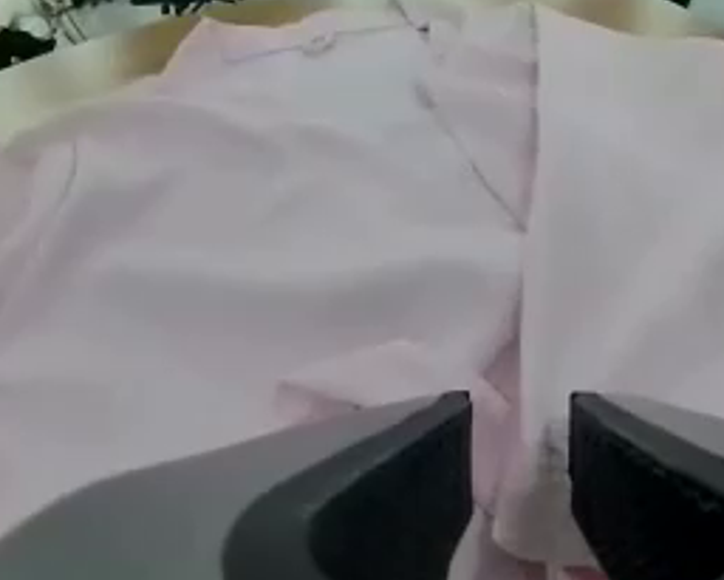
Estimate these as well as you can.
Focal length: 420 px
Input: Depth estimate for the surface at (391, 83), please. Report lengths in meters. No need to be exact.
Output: 0.28m
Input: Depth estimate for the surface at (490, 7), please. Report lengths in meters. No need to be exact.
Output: 0.38m
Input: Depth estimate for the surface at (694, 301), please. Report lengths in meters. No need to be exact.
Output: 0.13m
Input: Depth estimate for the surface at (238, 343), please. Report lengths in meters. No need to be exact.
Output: 0.16m
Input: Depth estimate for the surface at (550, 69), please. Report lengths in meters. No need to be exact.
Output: 0.26m
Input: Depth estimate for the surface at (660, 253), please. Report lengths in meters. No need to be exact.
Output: 0.14m
